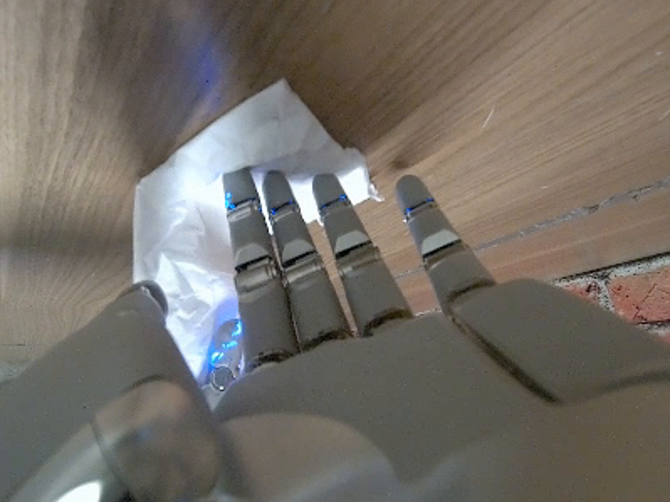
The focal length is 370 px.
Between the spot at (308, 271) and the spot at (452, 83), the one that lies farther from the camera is the spot at (452, 83).
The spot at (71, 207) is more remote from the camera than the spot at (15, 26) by 79 mm.
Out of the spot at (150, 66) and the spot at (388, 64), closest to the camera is the spot at (150, 66).
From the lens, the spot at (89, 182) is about 151 mm away.
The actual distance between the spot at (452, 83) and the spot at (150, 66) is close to 105 mm.
